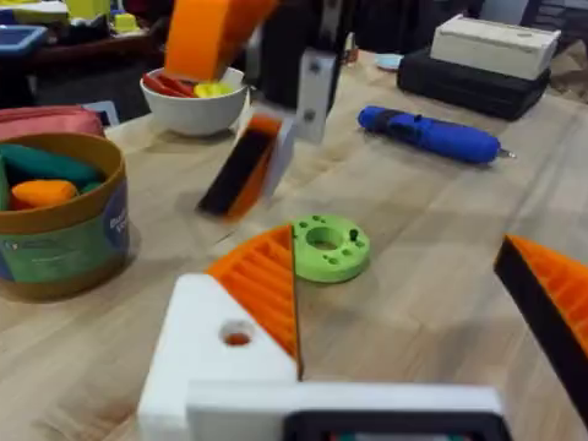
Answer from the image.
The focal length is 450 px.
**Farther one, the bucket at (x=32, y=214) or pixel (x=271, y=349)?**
the bucket at (x=32, y=214)

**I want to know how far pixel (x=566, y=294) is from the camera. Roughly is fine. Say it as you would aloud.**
seventeen centimetres

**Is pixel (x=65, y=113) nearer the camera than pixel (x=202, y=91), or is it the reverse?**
pixel (x=65, y=113)

